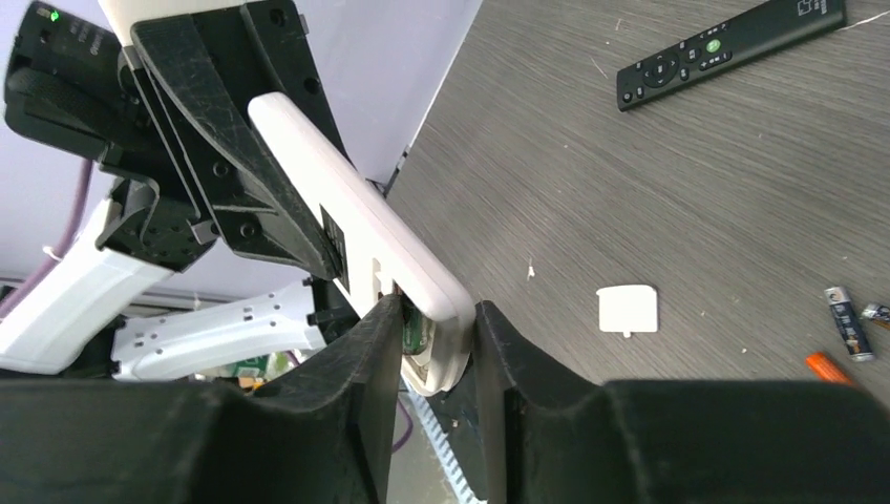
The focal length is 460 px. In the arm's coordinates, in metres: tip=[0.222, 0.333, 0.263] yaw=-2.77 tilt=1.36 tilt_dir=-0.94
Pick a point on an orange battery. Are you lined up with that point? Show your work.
Orange battery: at (826, 368)
Going straight down, the gripper lands at: (736, 363)
Error right in the image ≈ 0.047 m
Error up in the image ≈ -0.008 m
Image right, in the arm's axes = (cos(yaw), sin(yaw)) = (cos(-2.77), sin(-2.77)) = (-0.932, -0.363)
Image up, in the arm's axes = (-sin(yaw), cos(yaw)) = (0.363, -0.932)
Move = error right * image right + error up * image up = 0.047 * (-0.932, -0.363) + (-0.008) * (0.363, -0.932) = (-0.047, -0.010) m
Goal = tip + move = (0.222, 0.333) + (-0.047, -0.010) = (0.175, 0.323) m
Distance to move = sqrt((-0.047)^2 + (-0.010)^2) = 0.048 m
Lined up (within 0.02 m)? 0.048 >= 0.02, so no
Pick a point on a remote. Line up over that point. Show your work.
Remote: at (783, 21)
Going straight down, the gripper lands at: (736, 363)
Error right in the image ≈ 0.081 m
Error up in the image ≈ 0.213 m
Image right, in the arm's axes = (cos(yaw), sin(yaw)) = (cos(-2.77), sin(-2.77)) = (-0.932, -0.363)
Image up, in the arm's axes = (-sin(yaw), cos(yaw)) = (0.363, -0.932)
Move = error right * image right + error up * image up = 0.081 * (-0.932, -0.363) + 0.213 * (0.363, -0.932) = (0.002, -0.228) m
Goal = tip + move = (0.222, 0.333) + (0.002, -0.228) = (0.224, 0.105) m
Distance to move = sqrt(0.002^2 + (-0.228)^2) = 0.228 m
Lined up before moving (within 0.02 m)? 0.228 >= 0.02, so no
